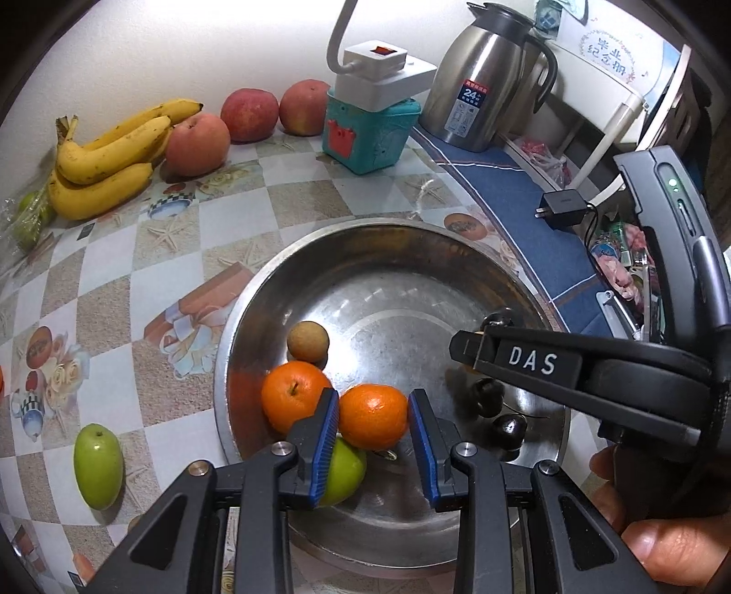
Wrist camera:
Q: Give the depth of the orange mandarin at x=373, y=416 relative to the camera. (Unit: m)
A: 0.111
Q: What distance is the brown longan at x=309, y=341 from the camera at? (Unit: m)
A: 0.158
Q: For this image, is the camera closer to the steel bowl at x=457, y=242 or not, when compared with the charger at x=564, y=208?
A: yes
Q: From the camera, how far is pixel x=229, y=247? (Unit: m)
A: 0.195
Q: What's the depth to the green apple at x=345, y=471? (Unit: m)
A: 0.118
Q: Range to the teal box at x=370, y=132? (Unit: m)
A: 0.220
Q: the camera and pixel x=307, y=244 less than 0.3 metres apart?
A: yes
